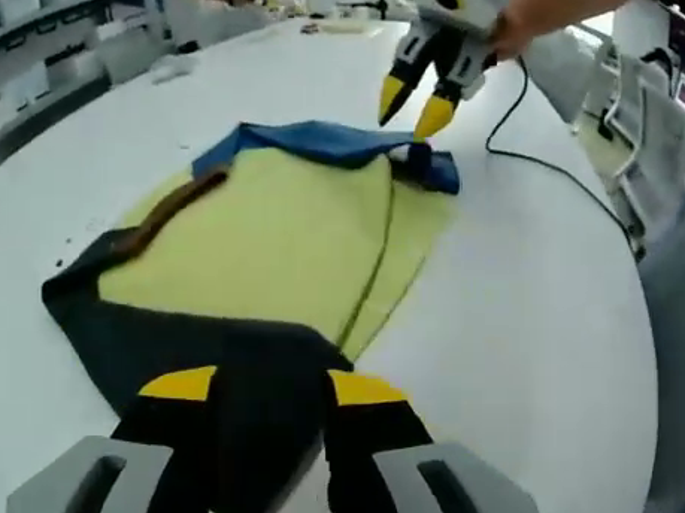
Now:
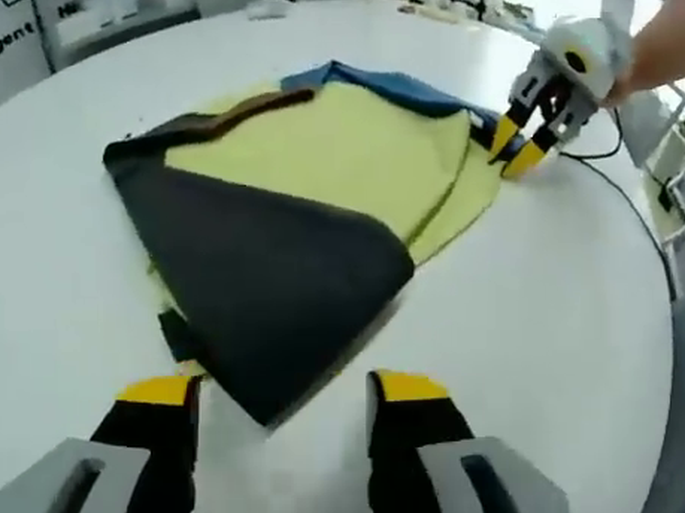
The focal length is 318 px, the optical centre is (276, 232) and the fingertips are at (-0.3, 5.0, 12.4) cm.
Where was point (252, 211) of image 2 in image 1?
[189, 340]
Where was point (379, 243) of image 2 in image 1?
[310, 350]
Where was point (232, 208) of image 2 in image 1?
[169, 340]
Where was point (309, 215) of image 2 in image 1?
[241, 336]
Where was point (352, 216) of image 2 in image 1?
[285, 330]
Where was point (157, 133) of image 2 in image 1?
[84, 262]
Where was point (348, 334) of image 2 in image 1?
[307, 439]
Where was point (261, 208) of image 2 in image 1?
[196, 335]
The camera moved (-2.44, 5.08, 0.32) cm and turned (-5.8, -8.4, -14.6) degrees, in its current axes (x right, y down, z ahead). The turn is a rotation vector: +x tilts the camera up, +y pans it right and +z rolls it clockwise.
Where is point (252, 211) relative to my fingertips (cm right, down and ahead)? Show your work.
In image 1: (189, 340)
Lens distortion: too large to triangulate
Depth by eye: about 19.0 cm
Right of the camera = (x - centre x) * depth / focal length = (252 - 276) * 19.0 / 318 = -1.4 cm
Down from the camera = (y - centre y) * depth / focal length = (211 - 232) * 19.0 / 318 = -1.3 cm
From the fingertips = (right, down, depth) - fingertips = (-1.4, -1.3, 19.0) - (-0.3, 5.0, 12.4) = (-1.1, -6.3, 6.6) cm
Would closing now pinch that exact spot? no
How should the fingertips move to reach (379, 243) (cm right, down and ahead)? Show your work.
In image 1: (310, 350)
Lens distortion: too large to triangulate
Depth by eye: about 16.0 cm
Right of the camera: about 5.4 cm
Down from the camera: about 0.6 cm
From the fingertips = (right, down, depth) - fingertips = (5.4, 0.6, 16.0) - (-0.3, 5.0, 12.4) = (5.7, -4.4, 3.6) cm
Would closing now pinch that exact spot? no
